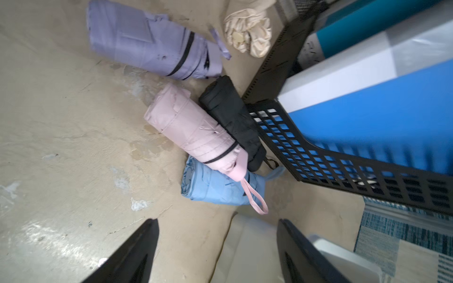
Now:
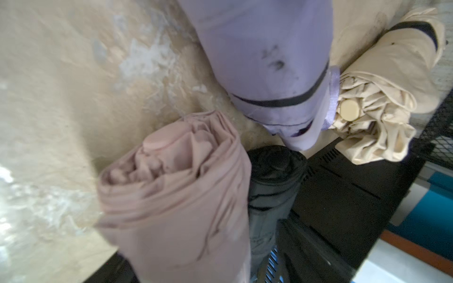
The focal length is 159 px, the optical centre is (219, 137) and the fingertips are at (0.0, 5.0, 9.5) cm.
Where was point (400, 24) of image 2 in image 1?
out of view
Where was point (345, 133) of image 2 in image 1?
[248, 47]
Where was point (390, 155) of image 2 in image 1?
[263, 39]
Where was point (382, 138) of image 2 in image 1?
[253, 35]
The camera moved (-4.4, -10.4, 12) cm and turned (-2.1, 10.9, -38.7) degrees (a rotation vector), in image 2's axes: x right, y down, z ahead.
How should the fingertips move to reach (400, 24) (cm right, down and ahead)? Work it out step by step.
Same point in image 1: out of view, so can't triangulate
Depth ~ 17.0 cm
Right of the camera ~ 19.5 cm
Down from the camera ~ -11.4 cm
From the fingertips = (right, down, depth) - fingertips = (19.5, -11.4, 17.0) - (0.0, 5.0, 9.5) = (19.5, -16.4, 7.5) cm
Between the fingers? no
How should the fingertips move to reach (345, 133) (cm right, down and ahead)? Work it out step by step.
Same point in image 1: (248, 47)
Lens distortion: small, but non-square pixels can throw off triangulation
Depth ~ 16.9 cm
Right of the camera ~ 13.6 cm
Down from the camera ~ -0.4 cm
From the fingertips = (right, down, depth) - fingertips = (13.6, -0.4, 16.9) - (0.0, 5.0, 9.5) = (13.6, -5.4, 7.4) cm
Between the fingers? no
